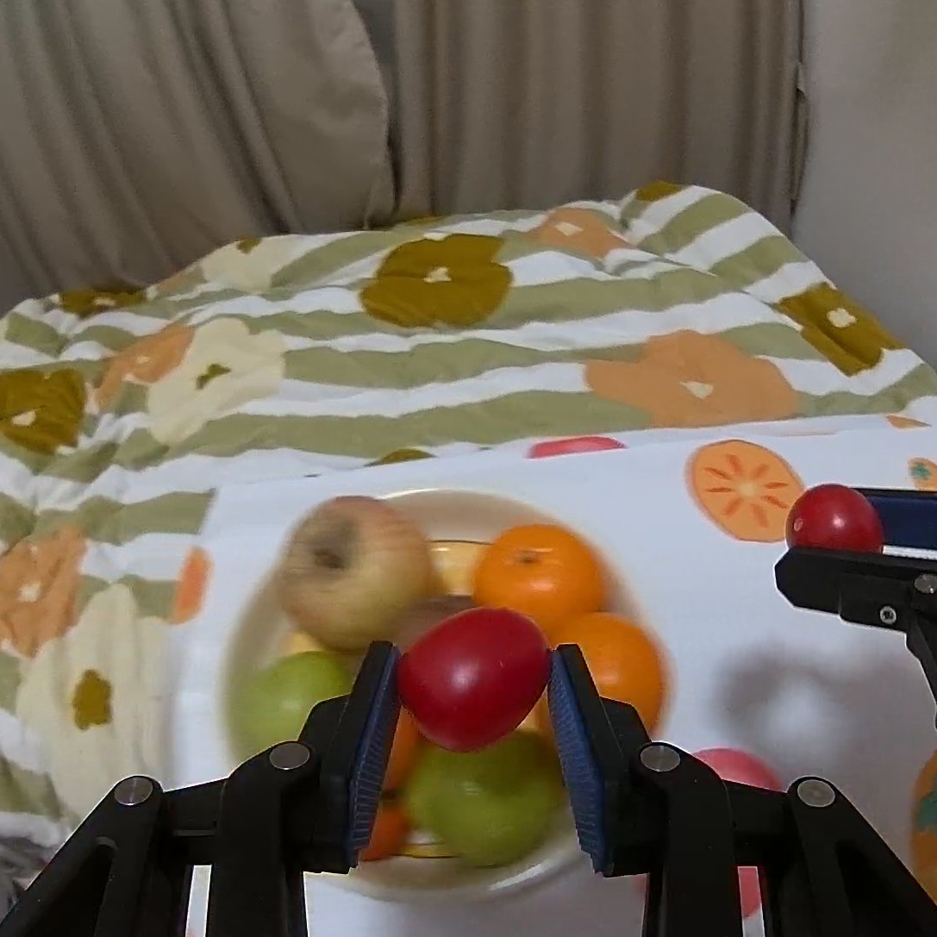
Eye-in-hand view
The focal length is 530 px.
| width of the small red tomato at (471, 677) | 33mm |
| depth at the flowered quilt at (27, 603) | 505mm |
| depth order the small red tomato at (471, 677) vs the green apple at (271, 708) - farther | the green apple |
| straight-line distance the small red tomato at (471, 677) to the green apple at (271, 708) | 122mm |
